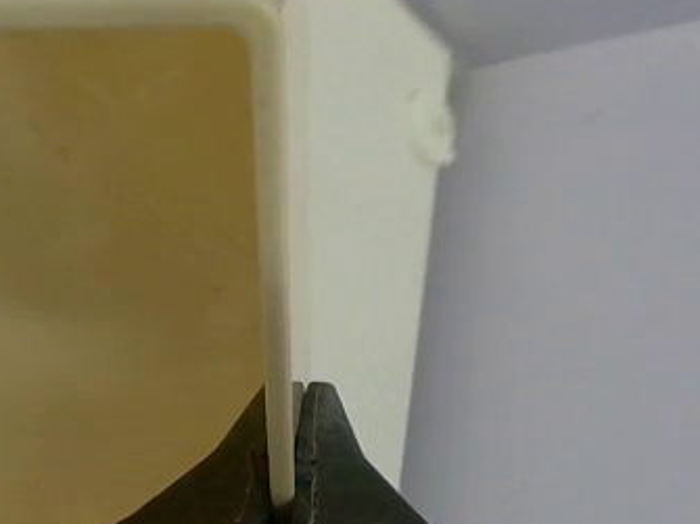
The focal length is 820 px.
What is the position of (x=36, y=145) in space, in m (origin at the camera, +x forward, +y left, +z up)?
(0.153, 0.059, 0.022)

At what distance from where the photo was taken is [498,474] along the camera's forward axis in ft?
1.875

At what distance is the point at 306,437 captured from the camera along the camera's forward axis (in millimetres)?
111

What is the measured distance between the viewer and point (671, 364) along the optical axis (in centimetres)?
52.5

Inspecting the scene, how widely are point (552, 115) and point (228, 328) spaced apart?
1.643 ft

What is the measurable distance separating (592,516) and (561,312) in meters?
0.139

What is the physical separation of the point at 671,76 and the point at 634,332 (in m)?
0.182

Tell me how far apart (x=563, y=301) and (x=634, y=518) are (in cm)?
15.2

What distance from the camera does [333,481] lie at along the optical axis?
0.095m

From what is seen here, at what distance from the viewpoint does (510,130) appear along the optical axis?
2.111 feet

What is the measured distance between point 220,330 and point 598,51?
52.0 cm

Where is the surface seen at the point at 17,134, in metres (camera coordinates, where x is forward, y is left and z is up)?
(0.152, 0.062, 0.024)

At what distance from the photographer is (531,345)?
0.583 metres

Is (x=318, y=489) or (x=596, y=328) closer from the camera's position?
(x=318, y=489)

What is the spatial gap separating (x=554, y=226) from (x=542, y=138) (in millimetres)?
72

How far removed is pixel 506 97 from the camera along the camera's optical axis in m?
0.653

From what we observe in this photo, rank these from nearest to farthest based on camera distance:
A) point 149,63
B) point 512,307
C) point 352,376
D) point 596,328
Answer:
1. point 149,63
2. point 352,376
3. point 596,328
4. point 512,307

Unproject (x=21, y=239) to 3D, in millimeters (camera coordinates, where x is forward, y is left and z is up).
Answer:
(162, 65, 5)

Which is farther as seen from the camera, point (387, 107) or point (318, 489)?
point (387, 107)

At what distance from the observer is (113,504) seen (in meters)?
0.191

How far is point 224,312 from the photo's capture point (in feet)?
0.562

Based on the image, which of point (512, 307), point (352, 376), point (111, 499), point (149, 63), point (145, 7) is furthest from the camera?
point (512, 307)

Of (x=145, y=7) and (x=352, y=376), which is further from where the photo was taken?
(x=352, y=376)
